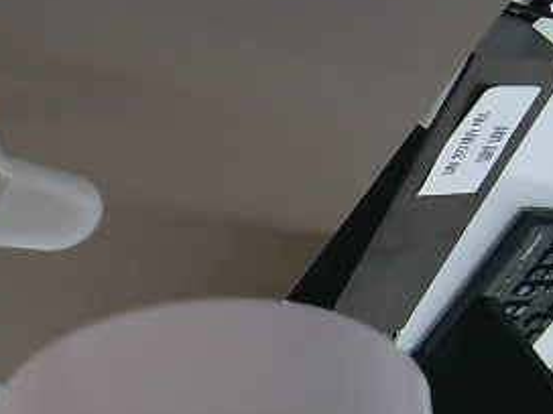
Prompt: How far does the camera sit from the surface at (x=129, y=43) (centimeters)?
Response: Maybe 36.7 cm.

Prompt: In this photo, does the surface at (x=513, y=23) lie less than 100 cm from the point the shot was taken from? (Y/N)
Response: Y

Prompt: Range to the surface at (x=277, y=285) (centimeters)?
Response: Roughly 52.3 cm.

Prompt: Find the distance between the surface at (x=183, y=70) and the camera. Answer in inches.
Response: I'd say 15.3 in.

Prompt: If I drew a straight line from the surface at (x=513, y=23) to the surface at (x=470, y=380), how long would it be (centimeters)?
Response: Around 21.5 cm.

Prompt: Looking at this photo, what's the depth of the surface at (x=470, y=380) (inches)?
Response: Somewhere near 22.5 in.

